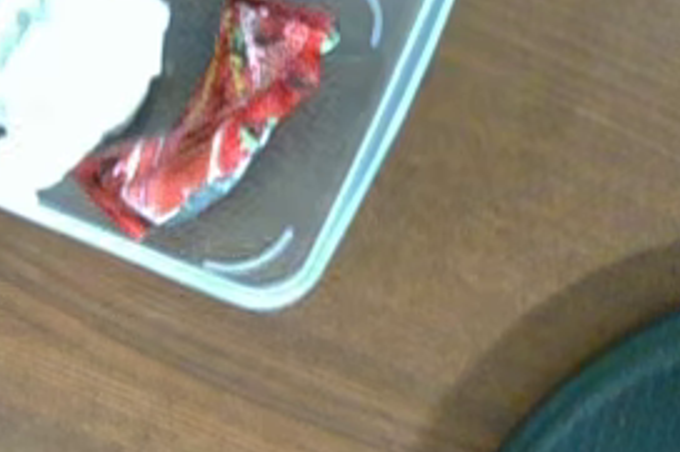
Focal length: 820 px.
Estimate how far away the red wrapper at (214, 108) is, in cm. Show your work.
Physical size ≈ 11.2 cm
Edge pixels: (119, 222), (302, 5)
Size in the image = √((302 - 119)² + (222 - 5)²) = 284 px
Depth = focal length · physical size / size in the image = 820 · 11.2 / 284 = 32.3 cm
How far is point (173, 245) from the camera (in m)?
0.328
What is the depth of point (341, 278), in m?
0.331
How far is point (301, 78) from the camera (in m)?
0.309
